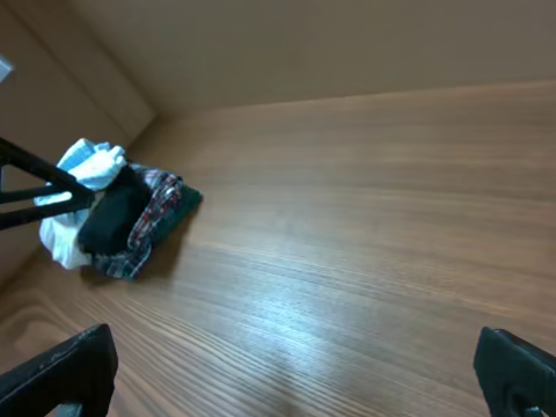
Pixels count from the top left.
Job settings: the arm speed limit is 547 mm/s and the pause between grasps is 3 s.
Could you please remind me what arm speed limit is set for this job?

The arm speed limit is set to 547 mm/s.

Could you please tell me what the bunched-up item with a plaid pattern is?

A piece of plaid fabric

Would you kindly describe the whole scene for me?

A brown wood-grain surface fills most of the view, with a soft patch of light reflecting off it and a plain tan surface behind it. On the left is a small bundle of fabric in pale, dark and plaid patterns, with black bars reaching in front of it. Two dark gripper fingers show at the bottom corners.

Which is closer to where the photo was taken from, pixel [199, 137] or the white cloth at [82, 163]?

the white cloth at [82, 163]

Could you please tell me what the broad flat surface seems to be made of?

It seems to be made of wood or a wood-look laminate with a visible grain.

